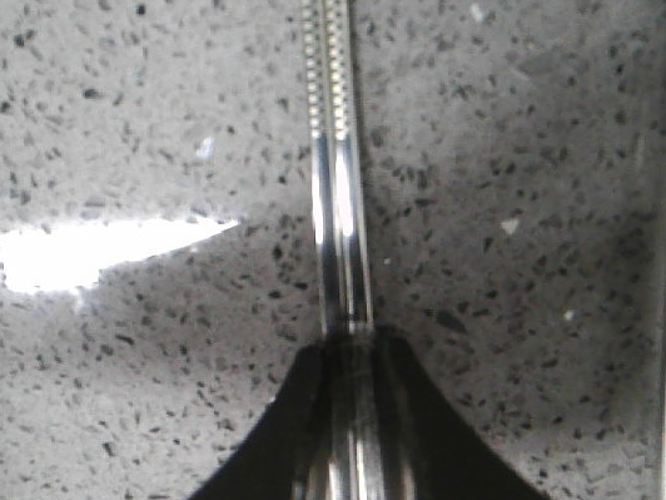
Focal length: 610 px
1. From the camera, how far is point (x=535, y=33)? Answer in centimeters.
10.6 centimeters
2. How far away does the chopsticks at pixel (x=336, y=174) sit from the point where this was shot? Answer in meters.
0.113 meters
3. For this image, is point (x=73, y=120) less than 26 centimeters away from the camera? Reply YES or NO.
YES
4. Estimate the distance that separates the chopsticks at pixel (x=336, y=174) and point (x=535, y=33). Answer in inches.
1.7 inches
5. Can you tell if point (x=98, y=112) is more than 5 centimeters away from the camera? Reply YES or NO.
YES
